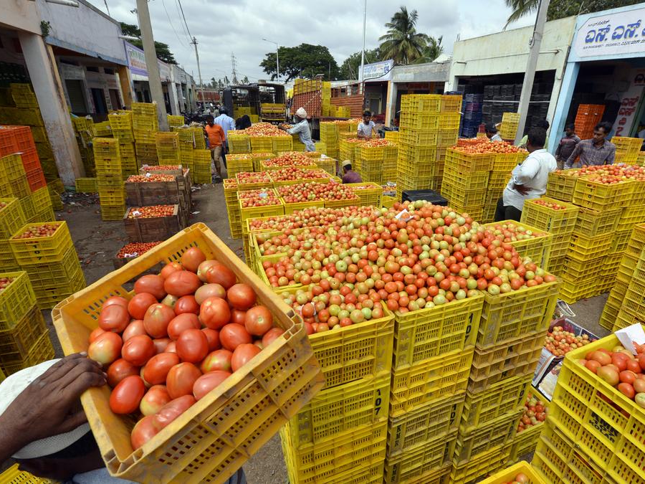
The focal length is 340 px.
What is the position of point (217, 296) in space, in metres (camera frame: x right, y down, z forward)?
(-0.65, 0.34, 2.21)

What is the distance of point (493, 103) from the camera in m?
18.5

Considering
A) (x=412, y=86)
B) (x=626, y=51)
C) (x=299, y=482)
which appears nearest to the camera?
(x=299, y=482)

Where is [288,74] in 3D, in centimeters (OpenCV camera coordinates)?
(-758, -3979, 8106)

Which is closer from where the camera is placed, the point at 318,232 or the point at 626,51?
the point at 318,232

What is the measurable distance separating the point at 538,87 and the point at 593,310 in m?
15.5

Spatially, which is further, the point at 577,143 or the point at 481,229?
the point at 577,143

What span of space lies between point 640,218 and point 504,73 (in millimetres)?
15597

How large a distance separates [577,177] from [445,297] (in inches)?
190

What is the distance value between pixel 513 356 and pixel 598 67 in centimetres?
1955

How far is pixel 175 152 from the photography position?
13.0 meters

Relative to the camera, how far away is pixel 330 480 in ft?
9.75

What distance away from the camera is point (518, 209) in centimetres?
646

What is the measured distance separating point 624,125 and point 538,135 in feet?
44.6

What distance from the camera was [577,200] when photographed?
565 cm

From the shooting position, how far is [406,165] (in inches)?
405

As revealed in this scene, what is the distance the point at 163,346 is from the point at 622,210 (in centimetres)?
735

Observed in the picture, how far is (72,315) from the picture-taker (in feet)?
7.34

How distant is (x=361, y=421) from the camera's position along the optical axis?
2.83 meters

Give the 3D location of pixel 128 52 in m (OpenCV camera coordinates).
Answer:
(-12.33, -12.23, 23.16)

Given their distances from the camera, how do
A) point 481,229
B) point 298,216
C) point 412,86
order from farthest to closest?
point 412,86, point 298,216, point 481,229

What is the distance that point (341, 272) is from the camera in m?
3.15

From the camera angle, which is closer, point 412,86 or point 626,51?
point 626,51
